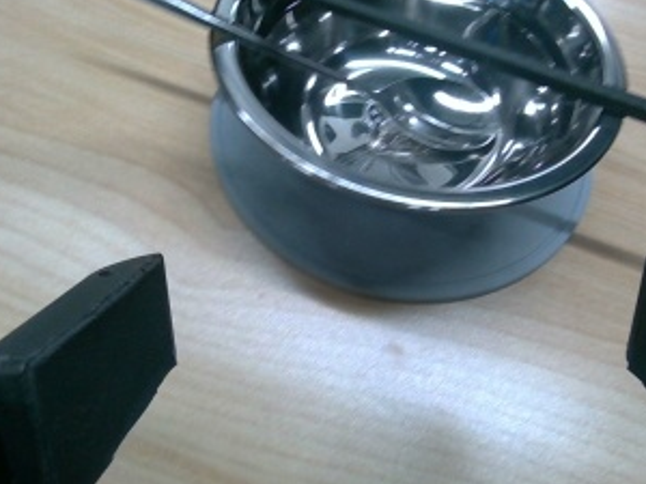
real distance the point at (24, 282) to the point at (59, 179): 1.6 inches
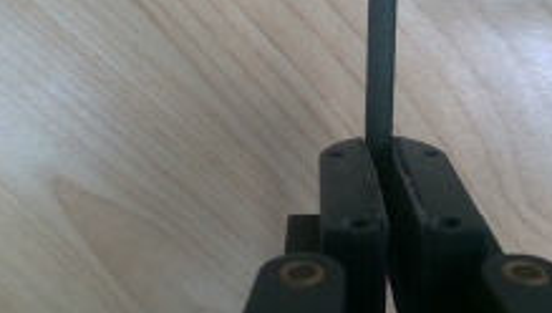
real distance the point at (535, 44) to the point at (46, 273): 6.2 inches
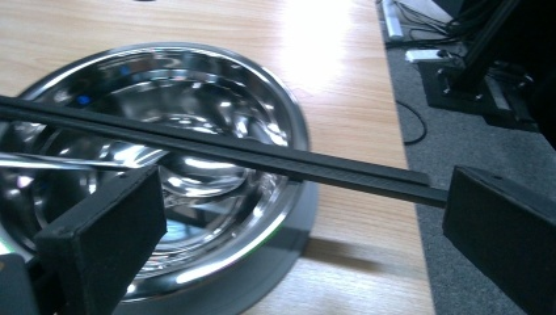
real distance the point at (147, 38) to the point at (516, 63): 68.5 inches
